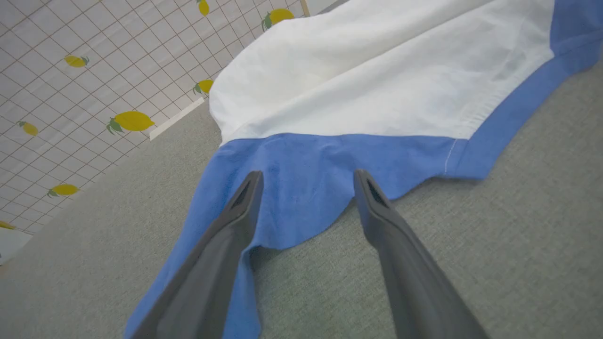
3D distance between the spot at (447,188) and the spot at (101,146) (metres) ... 0.936
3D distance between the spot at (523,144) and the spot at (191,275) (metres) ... 0.194
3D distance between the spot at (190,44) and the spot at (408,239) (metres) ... 0.802
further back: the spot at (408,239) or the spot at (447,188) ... spot at (447,188)
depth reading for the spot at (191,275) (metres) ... 0.061
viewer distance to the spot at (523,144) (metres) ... 0.141
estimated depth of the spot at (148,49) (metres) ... 0.634
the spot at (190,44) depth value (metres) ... 0.679
